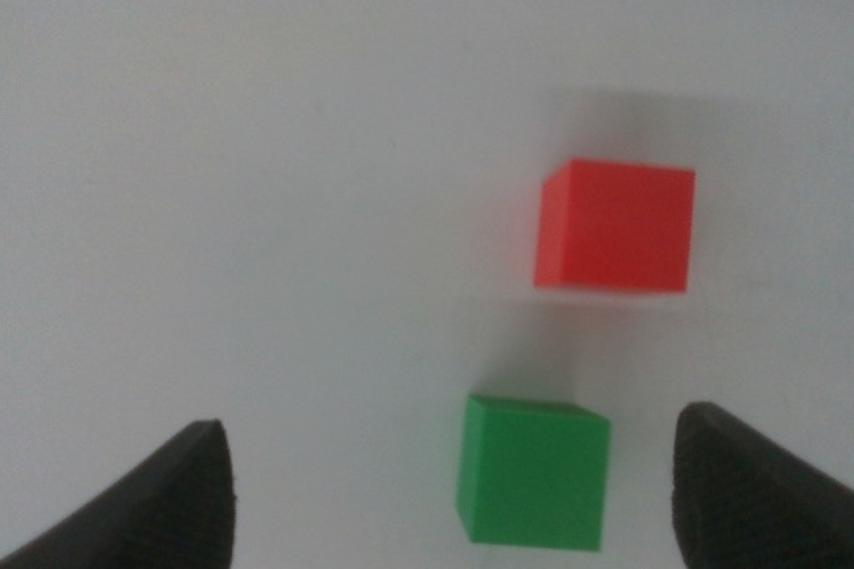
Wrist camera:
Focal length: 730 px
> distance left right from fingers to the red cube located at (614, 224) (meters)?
right by 0.065 meters
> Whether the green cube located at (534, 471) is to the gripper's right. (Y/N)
Y
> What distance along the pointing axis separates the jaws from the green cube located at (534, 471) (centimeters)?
12.7 centimeters
